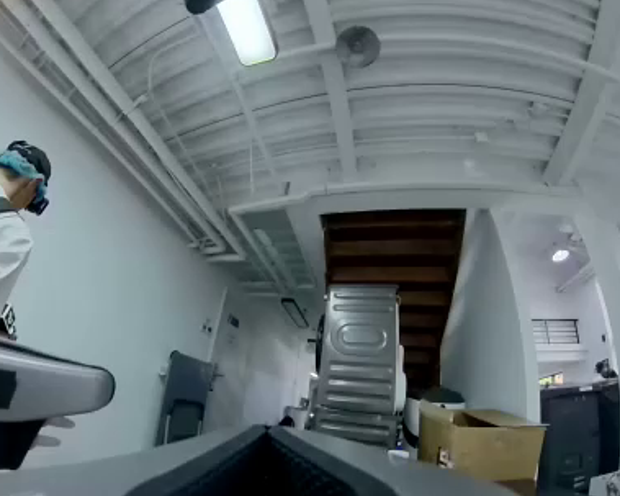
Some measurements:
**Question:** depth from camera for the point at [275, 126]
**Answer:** 1.77m.

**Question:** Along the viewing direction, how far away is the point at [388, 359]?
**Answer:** 1.39m.

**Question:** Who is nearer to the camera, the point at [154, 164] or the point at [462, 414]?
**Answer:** The point at [462, 414].

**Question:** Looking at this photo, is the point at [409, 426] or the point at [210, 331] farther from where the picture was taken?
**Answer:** The point at [210, 331].

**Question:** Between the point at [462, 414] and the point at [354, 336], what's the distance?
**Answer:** 0.93m.

